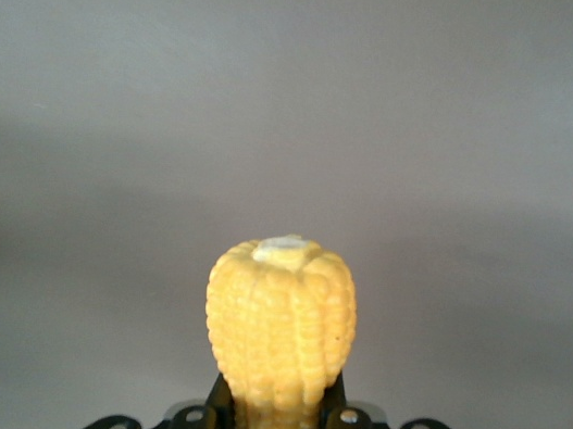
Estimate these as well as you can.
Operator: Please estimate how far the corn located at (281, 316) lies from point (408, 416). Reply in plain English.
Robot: I'd say 29.0 centimetres.
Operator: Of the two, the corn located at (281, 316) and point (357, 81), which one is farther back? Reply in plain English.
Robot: Point (357, 81), by depth.
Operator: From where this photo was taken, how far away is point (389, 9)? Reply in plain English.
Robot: 28.5 centimetres from the camera.
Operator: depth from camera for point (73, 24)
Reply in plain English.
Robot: Estimated at 32.4 centimetres.
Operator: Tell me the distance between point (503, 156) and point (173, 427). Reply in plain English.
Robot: That's roughly 27.6 centimetres.
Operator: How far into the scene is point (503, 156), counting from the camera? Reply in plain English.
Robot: Depth: 29.2 centimetres.
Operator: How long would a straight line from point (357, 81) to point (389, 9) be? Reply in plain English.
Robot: The distance is about 5.1 centimetres.
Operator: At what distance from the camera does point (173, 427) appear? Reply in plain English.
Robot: It's 11.2 centimetres away.
